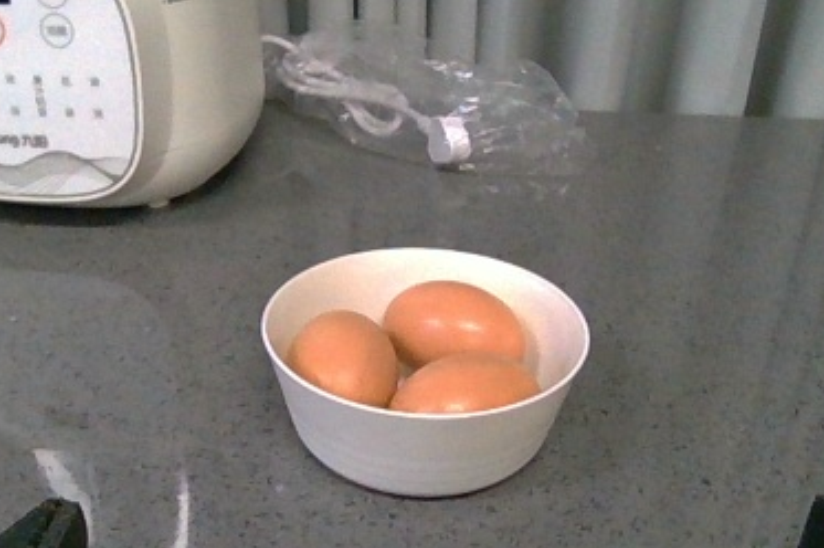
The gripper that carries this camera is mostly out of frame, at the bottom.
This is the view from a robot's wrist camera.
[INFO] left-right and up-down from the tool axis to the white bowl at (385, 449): right 0.001 m / down 0.111 m
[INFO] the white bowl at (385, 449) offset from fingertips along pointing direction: 0.156 m
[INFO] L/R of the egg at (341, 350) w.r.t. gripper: left
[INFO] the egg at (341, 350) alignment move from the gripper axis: left 0.014 m / down 0.095 m
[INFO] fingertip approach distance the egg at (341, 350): 0.193 m
